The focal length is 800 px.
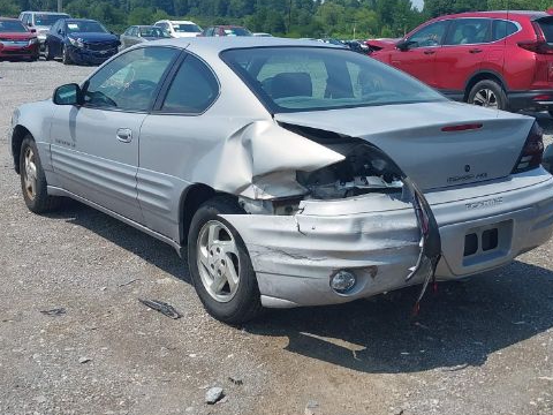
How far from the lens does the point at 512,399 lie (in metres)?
3.81

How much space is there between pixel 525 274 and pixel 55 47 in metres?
25.3

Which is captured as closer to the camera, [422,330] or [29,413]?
[29,413]

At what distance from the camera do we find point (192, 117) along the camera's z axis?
484 cm

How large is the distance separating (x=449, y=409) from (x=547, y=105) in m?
7.93

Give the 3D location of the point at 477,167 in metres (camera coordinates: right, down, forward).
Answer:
(1.11, -0.22, 4.38)

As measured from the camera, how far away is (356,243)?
3900 mm

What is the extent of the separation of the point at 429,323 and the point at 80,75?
19.3 metres

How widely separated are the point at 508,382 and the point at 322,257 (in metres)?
1.11

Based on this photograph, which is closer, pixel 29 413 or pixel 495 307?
pixel 29 413

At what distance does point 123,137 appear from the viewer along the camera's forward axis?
5443 millimetres

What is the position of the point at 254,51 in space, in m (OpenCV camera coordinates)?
(-0.15, -1.01, 5.12)

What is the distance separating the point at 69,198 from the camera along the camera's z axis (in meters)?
7.02

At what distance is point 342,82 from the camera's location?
16.4ft

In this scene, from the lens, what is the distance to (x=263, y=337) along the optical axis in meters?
4.54

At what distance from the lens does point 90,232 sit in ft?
21.6

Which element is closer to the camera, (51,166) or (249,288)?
(249,288)

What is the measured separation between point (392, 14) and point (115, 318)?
199ft

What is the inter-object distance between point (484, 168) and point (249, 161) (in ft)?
4.31

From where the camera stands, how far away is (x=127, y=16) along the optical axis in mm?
69604

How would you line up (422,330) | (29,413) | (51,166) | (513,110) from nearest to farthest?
(29,413) < (422,330) < (51,166) < (513,110)

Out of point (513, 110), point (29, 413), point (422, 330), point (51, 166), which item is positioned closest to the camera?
point (29, 413)

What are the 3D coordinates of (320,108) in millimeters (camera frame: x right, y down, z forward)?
(252, -558, 4490)
